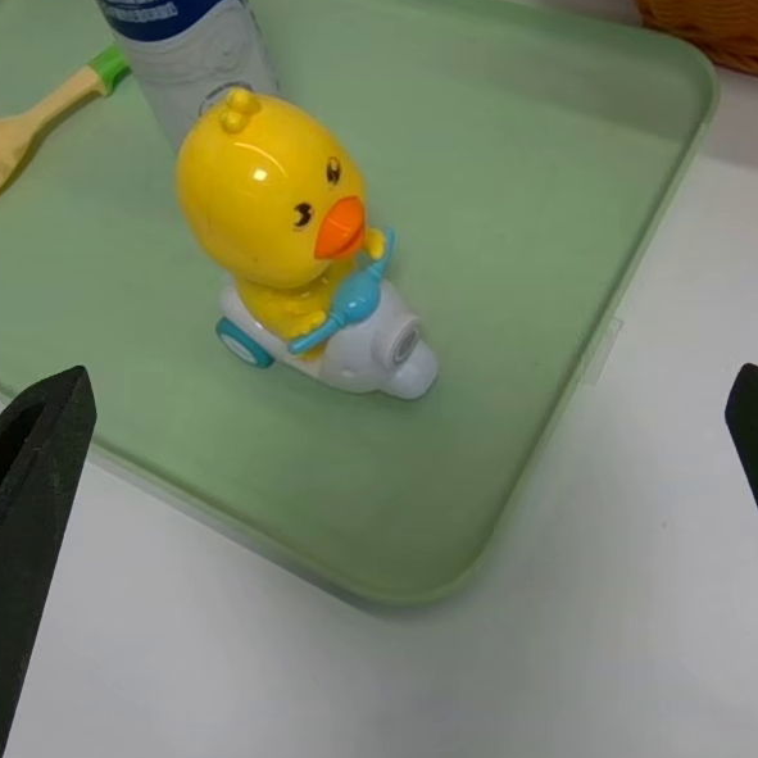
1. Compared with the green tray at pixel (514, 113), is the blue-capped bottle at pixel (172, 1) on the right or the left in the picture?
left
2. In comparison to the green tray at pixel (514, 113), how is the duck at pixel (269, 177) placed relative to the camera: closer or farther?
closer
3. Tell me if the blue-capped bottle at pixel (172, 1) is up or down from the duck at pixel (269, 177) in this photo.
up
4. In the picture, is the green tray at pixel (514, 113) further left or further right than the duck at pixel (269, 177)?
right
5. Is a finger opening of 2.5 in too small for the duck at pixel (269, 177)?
no
